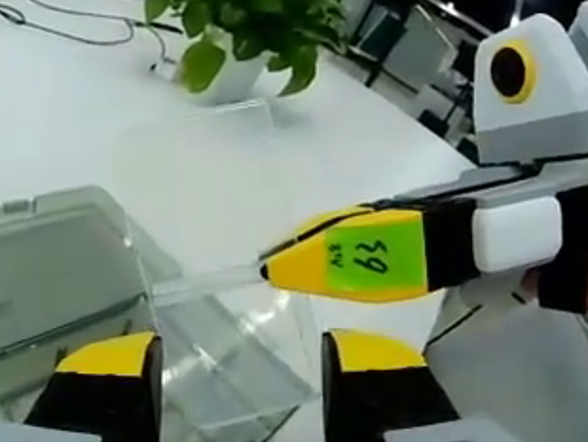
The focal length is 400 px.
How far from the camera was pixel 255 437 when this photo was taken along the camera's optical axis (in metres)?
0.199

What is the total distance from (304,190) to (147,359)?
1.588 feet

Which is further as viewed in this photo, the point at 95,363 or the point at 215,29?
the point at 215,29

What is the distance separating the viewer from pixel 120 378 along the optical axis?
83mm

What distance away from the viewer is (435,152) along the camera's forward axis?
133.2 cm

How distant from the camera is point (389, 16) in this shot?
1.735m

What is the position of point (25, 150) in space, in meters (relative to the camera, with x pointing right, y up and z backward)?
(-0.262, 0.061, -0.323)

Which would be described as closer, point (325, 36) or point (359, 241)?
point (359, 241)

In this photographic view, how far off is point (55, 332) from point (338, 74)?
1630mm

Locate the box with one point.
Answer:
(190,401)

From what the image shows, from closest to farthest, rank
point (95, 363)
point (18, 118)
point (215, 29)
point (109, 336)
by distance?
point (95, 363) → point (109, 336) → point (18, 118) → point (215, 29)

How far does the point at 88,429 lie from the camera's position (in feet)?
0.208

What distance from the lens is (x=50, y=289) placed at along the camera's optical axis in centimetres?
21.5

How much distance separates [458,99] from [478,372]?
5594mm

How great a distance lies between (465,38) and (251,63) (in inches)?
216.16

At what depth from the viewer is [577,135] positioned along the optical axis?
128 mm

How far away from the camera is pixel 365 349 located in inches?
3.87

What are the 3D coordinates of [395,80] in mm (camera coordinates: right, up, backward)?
(1570, 2042, -5601)
